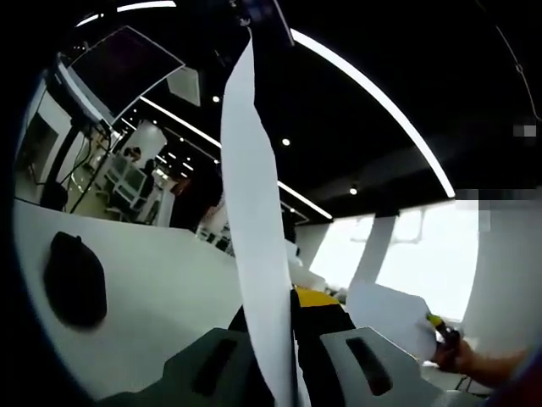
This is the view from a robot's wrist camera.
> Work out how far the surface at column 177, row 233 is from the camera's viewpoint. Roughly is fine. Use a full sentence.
Judging by eye, the surface at column 177, row 233 is 0.6 m from the camera.
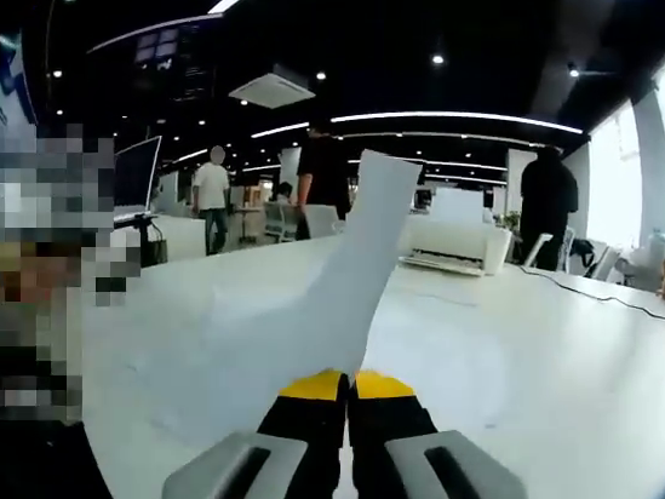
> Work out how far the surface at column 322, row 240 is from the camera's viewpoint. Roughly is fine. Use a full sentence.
Judging by eye, the surface at column 322, row 240 is 1.2 m from the camera.
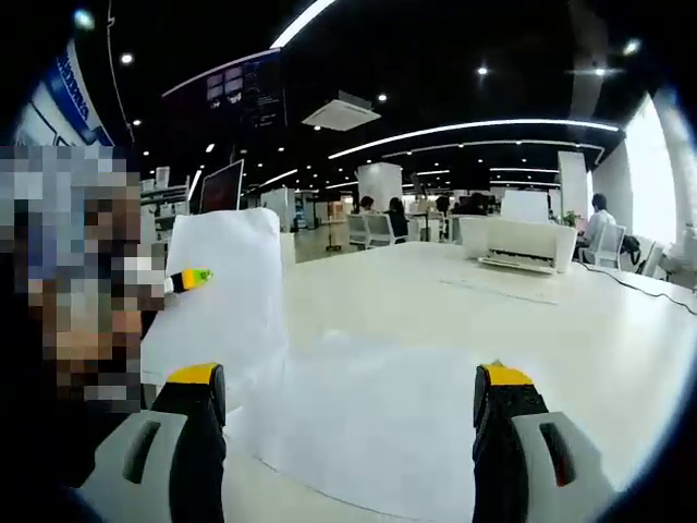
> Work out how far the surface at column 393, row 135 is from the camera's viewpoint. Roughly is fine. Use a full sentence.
Judging by eye, the surface at column 393, row 135 is 4.1 m from the camera.
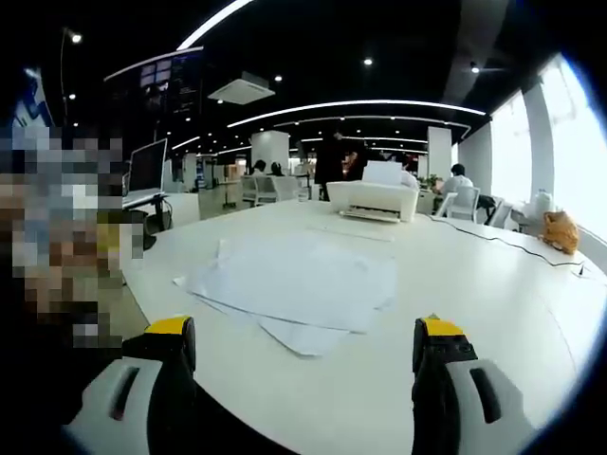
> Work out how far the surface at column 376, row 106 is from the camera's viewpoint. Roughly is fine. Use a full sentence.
Judging by eye, the surface at column 376, row 106 is 4.1 m from the camera.
